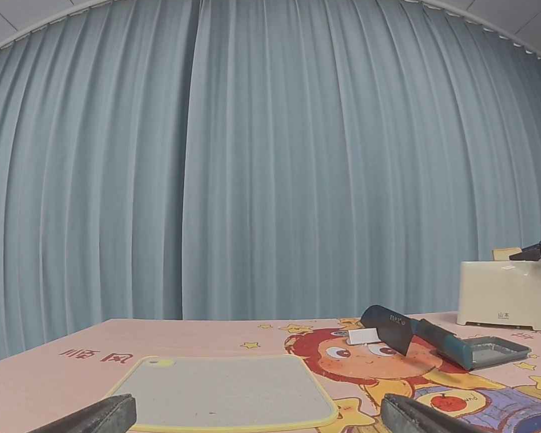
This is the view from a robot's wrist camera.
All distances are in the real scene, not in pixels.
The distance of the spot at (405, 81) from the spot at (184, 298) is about 170 centimetres.
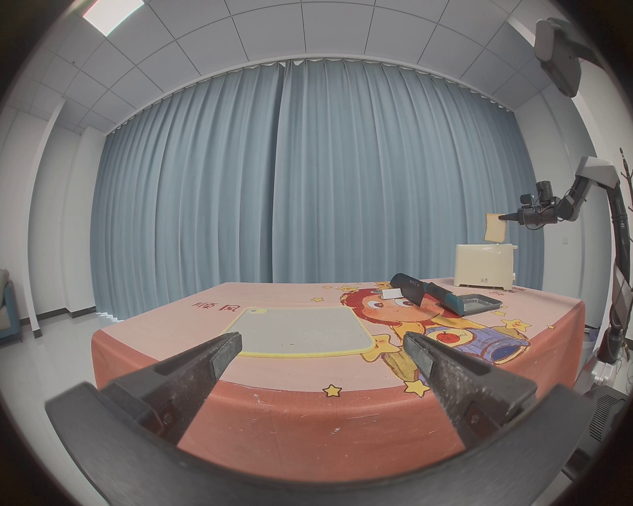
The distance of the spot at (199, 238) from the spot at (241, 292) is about 100 centimetres.
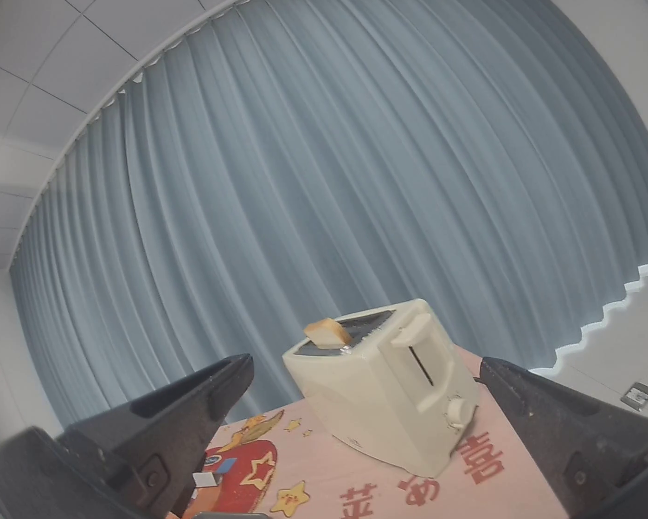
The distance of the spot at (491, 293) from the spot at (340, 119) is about 105 centimetres.
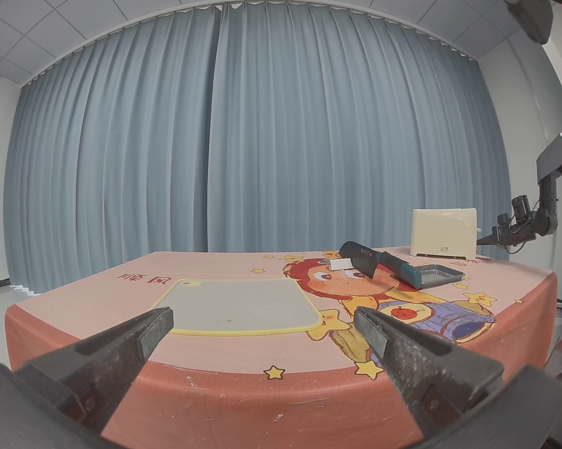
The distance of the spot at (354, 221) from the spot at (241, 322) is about 118 centimetres.
